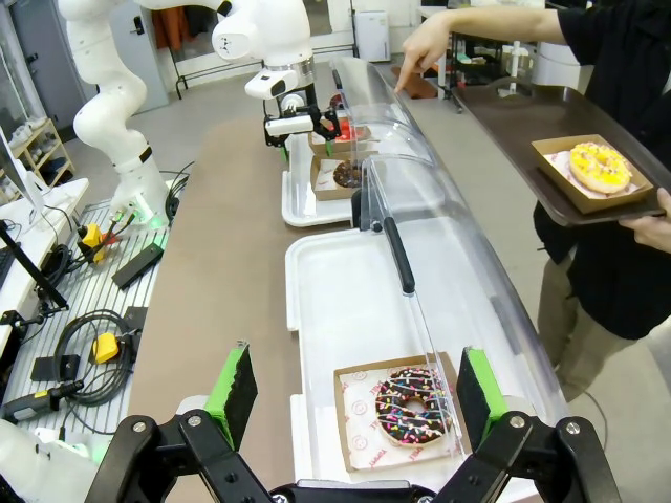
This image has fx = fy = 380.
[INFO] the point at (305,37) depth value: 56.0 centimetres.
[INFO] the point at (68,217) depth: 101.1 centimetres.
[INFO] lens-to-point at (138,321) distance: 74.3 centimetres.
